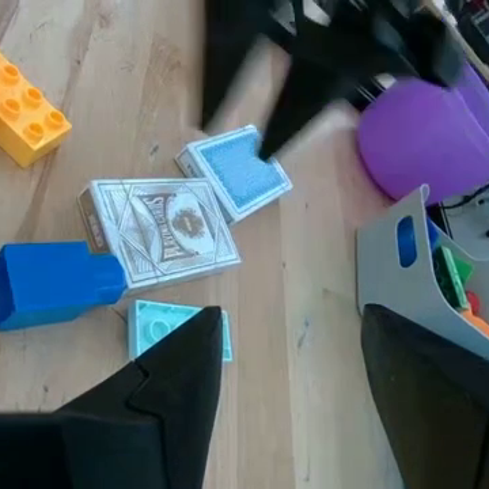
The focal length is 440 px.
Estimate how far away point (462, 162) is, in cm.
46.7
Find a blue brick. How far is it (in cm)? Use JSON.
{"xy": [50, 280], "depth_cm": 19.4}
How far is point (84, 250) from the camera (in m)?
0.212
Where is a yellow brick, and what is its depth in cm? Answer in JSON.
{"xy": [23, 122], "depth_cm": 23.0}
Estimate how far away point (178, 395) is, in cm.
6.5
